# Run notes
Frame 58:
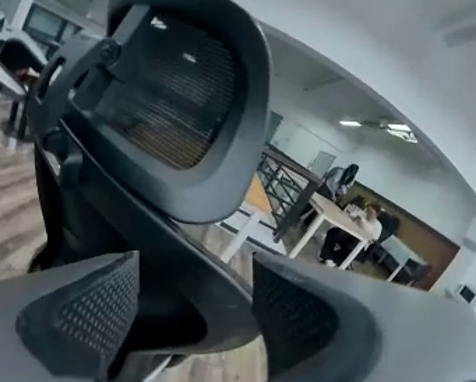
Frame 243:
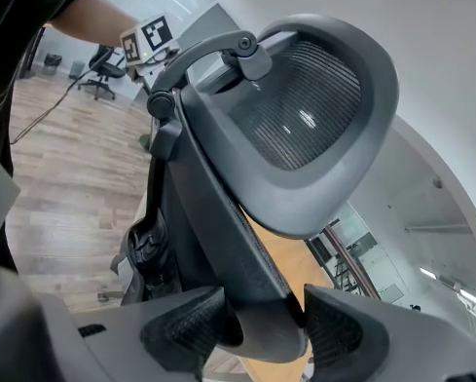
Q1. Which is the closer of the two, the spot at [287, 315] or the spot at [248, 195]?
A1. the spot at [287, 315]

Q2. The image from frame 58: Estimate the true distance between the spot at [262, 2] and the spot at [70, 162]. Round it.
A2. 2.50 metres

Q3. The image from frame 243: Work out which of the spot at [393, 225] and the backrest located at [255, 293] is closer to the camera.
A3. the backrest located at [255, 293]

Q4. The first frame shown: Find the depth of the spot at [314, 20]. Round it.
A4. 1.79 metres

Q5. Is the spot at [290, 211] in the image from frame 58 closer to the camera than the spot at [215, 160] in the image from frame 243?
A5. no

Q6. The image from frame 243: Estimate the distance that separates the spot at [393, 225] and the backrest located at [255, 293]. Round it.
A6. 6.06 metres

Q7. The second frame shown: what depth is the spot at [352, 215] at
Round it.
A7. 5.17 metres

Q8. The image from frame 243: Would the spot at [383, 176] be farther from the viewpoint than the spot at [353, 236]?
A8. no

